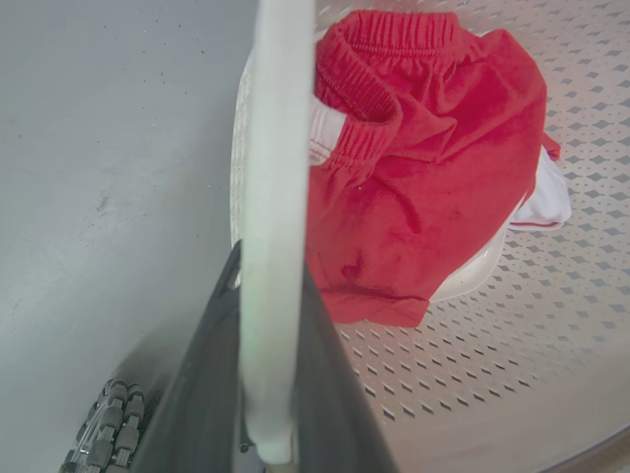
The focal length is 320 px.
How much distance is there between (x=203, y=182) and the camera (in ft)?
1.334

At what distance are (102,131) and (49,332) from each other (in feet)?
0.872

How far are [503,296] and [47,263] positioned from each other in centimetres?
50.3

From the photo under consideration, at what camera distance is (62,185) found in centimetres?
35.0

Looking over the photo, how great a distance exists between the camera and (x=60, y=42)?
0.323 metres

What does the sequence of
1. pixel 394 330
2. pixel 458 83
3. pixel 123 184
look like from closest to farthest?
pixel 458 83 → pixel 394 330 → pixel 123 184

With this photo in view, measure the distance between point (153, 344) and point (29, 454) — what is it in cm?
23.2

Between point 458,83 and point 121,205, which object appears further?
point 121,205

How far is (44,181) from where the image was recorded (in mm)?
342

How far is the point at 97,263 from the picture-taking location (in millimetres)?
380

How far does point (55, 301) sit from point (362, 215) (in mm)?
401

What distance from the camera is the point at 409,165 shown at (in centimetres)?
22.2

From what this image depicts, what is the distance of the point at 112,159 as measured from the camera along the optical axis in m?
0.365

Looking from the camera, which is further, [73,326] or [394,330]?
[73,326]

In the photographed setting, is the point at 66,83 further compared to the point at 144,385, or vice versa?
the point at 144,385

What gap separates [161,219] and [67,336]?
19.7 centimetres

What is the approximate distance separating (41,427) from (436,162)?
575 mm

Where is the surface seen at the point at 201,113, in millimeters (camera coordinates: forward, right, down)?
(389, -143, -155)

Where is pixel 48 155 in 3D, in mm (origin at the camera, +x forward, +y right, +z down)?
(339, -316, -96)

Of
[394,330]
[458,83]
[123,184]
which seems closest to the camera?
[458,83]

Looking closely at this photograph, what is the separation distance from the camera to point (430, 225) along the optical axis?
0.232 m

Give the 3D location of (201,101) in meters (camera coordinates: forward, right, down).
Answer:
(0.386, -0.142, -0.170)

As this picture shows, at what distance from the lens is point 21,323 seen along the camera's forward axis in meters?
0.360
